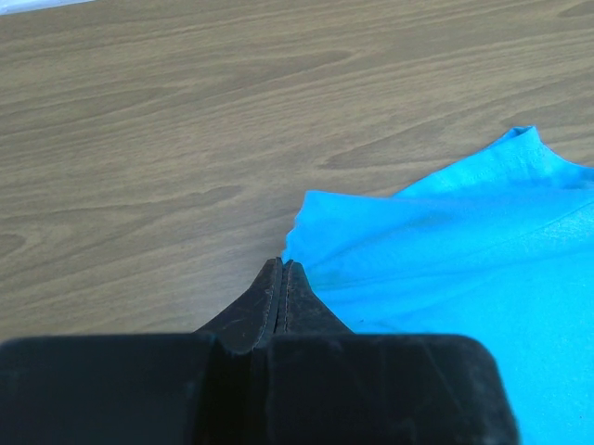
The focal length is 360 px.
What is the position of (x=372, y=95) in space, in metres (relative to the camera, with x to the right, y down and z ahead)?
(0.048, -0.086, 0.236)

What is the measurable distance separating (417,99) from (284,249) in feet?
0.43

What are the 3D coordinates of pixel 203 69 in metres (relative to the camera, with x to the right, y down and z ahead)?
(-0.063, -0.104, 0.237)

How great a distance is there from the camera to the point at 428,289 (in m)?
0.21

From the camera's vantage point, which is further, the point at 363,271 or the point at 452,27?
the point at 452,27

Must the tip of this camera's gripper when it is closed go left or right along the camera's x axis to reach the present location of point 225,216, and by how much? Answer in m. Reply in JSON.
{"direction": "left", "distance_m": 0.039}

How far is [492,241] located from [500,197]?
0.03m

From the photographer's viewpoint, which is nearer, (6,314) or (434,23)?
(6,314)

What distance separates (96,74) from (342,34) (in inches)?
6.48

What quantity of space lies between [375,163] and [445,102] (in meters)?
0.06

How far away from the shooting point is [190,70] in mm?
237

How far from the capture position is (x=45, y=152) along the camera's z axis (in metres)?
0.23

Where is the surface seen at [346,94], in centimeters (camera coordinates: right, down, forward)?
(3.1, -8.7, 23.6)

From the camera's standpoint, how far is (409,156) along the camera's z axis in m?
0.23

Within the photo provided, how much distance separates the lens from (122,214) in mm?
221

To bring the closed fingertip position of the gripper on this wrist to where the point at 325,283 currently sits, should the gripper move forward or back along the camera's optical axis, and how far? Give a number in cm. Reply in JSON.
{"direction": "forward", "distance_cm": 6.3}

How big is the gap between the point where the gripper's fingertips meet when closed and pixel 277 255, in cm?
6.9

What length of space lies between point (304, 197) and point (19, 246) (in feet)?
0.58

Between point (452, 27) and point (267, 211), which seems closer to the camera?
point (267, 211)

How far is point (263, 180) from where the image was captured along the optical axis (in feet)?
0.74

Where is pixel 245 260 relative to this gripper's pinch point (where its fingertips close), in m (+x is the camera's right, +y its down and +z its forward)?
(-0.027, 0.003, 0.068)

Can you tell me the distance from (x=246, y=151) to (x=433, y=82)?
0.13m

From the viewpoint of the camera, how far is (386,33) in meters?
0.24

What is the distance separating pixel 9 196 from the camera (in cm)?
22.2

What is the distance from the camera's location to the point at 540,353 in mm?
208
